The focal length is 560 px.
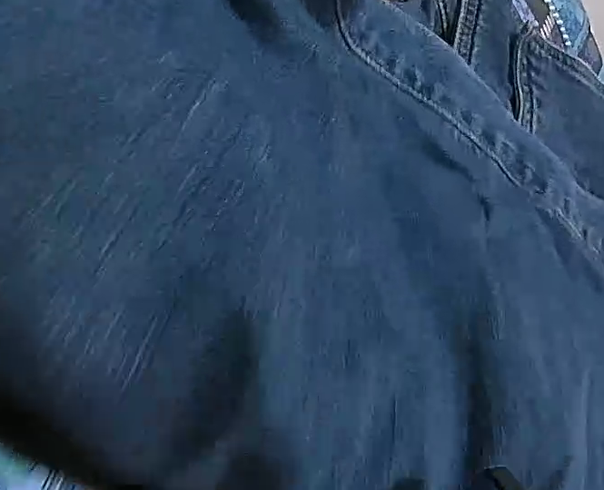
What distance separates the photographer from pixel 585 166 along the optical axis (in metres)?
0.303

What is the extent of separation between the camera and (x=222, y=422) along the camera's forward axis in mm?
105

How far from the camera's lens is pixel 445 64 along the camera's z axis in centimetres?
22.9

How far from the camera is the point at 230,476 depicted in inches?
4.26

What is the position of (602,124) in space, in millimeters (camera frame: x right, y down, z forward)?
(186, -78, 304)

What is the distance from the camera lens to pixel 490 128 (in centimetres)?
24.3

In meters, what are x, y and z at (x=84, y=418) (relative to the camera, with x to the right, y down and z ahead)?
(-0.039, 0.031, 0.092)

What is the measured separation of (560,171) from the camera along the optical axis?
277 mm

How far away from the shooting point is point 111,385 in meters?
0.093

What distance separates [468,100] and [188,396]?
0.189 m

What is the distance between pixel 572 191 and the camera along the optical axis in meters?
0.286

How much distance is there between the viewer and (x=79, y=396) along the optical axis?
0.090 m

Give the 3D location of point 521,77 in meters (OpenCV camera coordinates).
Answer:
(0.123, -0.094, 0.284)

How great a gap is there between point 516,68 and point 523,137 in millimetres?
49
